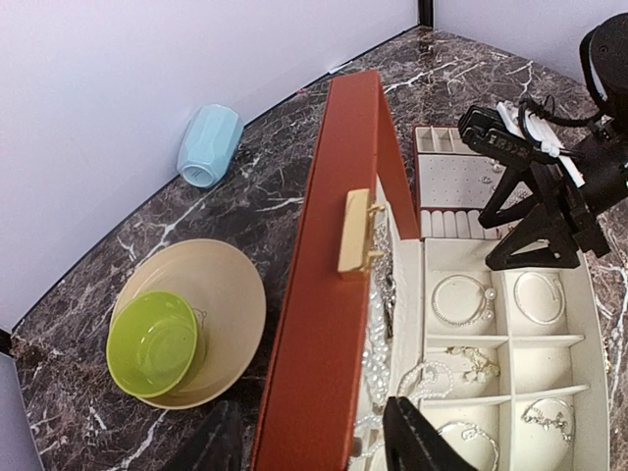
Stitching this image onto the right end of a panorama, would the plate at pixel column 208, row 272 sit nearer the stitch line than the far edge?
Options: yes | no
yes
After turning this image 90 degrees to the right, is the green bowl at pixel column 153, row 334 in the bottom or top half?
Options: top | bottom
top
